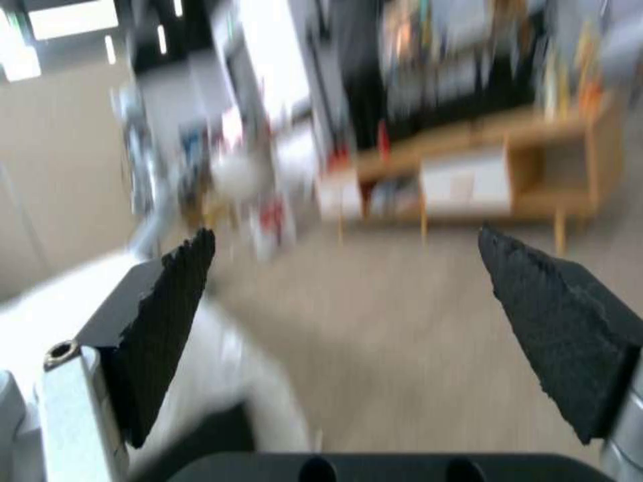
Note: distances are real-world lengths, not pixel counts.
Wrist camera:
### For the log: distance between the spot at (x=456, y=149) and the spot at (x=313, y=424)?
1.082 m

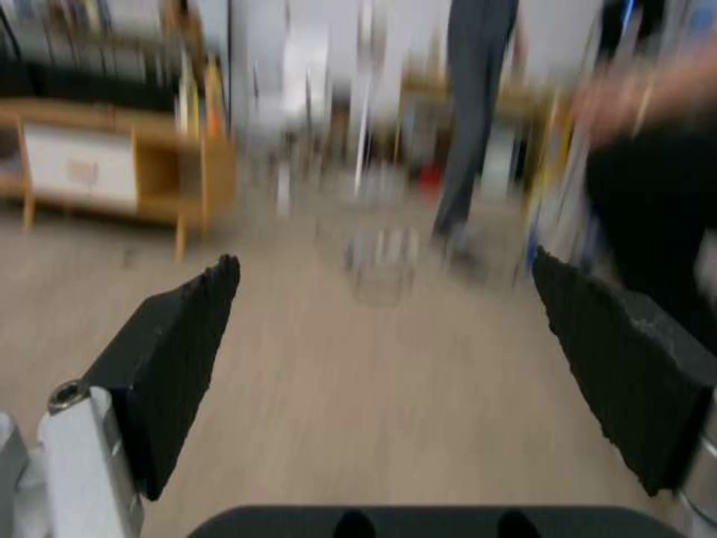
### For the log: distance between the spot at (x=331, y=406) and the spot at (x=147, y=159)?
1.140 m

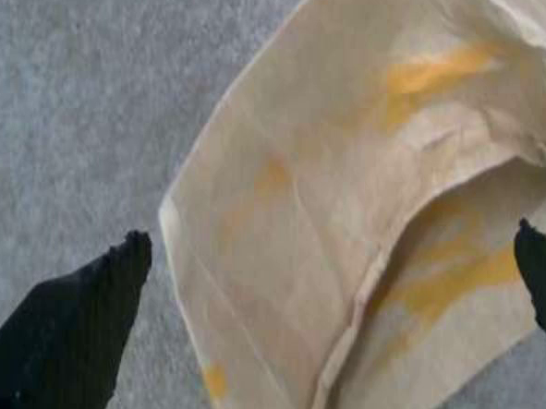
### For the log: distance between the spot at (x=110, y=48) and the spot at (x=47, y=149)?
0.064 m

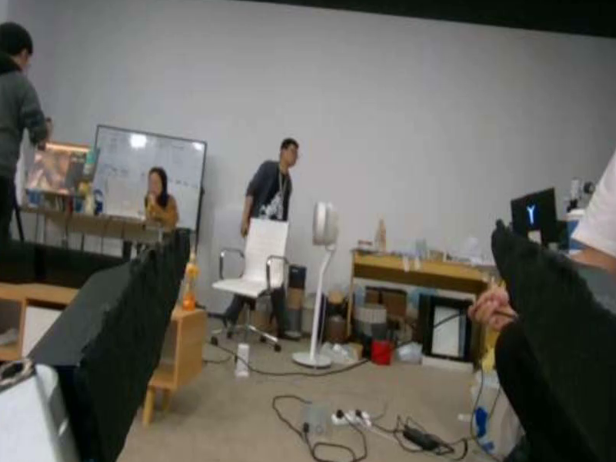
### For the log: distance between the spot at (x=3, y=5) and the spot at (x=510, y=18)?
5.982 m

